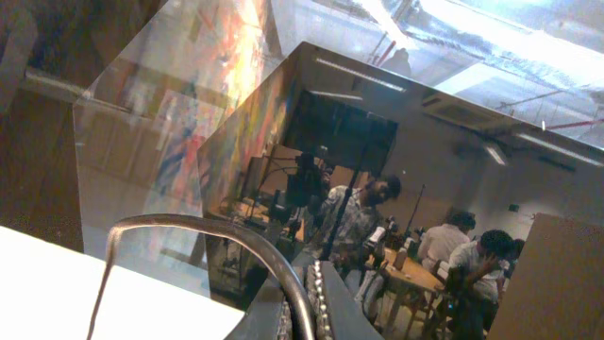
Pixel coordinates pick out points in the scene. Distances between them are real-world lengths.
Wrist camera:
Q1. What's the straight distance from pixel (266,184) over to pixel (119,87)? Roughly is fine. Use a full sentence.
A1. The distance of pixel (266,184) from pixel (119,87) is about 357 mm.

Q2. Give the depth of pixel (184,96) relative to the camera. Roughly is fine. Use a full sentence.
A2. The distance between the lens and pixel (184,96) is 621 mm.

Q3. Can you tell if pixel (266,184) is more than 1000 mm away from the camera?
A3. No.

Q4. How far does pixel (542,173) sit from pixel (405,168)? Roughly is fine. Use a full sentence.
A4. Going straight from pixel (405,168) to pixel (542,173) covers 275 mm.

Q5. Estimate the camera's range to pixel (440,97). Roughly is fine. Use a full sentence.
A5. The camera sees pixel (440,97) at a depth of 622 mm.

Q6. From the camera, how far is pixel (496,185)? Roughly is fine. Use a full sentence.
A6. The camera's distance to pixel (496,185) comes out to 599 mm.

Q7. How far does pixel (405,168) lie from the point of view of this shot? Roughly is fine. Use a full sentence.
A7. Pixel (405,168) lies at roughly 603 mm from the camera.

